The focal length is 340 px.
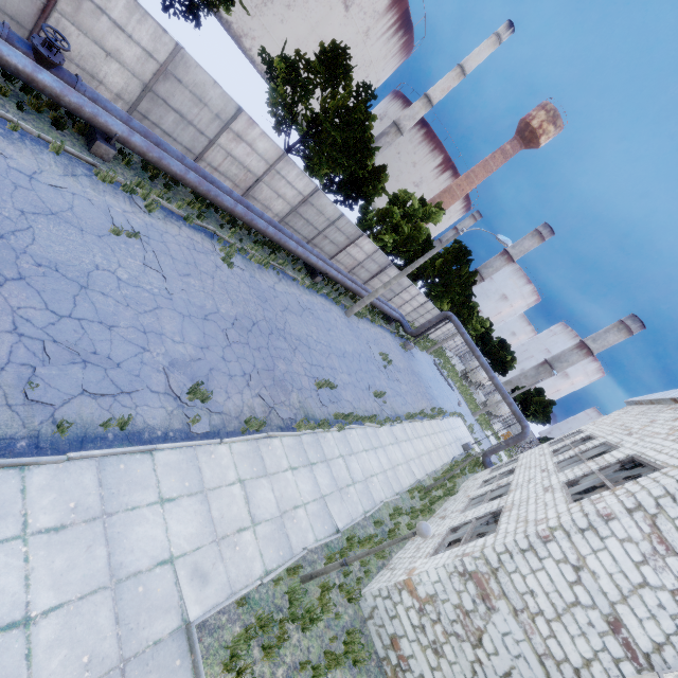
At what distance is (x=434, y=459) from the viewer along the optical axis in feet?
68.1

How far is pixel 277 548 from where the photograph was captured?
7887mm

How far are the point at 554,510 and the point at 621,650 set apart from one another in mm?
2512

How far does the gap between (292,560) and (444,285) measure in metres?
36.5

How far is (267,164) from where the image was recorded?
16672 millimetres

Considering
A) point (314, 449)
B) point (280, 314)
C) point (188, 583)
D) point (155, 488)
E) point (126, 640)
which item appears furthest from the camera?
point (280, 314)

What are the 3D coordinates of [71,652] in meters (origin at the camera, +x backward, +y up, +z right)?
(-4.42, -4.08, -3.49)

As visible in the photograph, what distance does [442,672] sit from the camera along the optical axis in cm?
779

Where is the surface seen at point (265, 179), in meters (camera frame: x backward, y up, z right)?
(-17.31, 8.14, -3.76)

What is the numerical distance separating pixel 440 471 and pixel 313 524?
1319 centimetres

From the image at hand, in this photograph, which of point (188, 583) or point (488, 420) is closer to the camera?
point (188, 583)

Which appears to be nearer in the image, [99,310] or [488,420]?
[99,310]

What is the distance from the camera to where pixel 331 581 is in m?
8.64

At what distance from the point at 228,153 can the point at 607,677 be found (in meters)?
20.1

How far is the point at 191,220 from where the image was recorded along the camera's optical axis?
508 inches

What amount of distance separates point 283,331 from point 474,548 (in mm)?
9846

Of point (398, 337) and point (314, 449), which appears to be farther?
point (398, 337)

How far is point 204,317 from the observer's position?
34.6ft

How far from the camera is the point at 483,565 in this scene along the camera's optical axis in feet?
25.5

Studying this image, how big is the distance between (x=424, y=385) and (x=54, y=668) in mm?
27996

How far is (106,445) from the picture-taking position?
20.2ft

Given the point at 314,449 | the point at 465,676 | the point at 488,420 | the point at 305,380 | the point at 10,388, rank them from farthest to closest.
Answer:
1. the point at 488,420
2. the point at 305,380
3. the point at 314,449
4. the point at 465,676
5. the point at 10,388

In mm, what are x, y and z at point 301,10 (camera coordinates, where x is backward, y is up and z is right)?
(-62719, 60857, -6958)
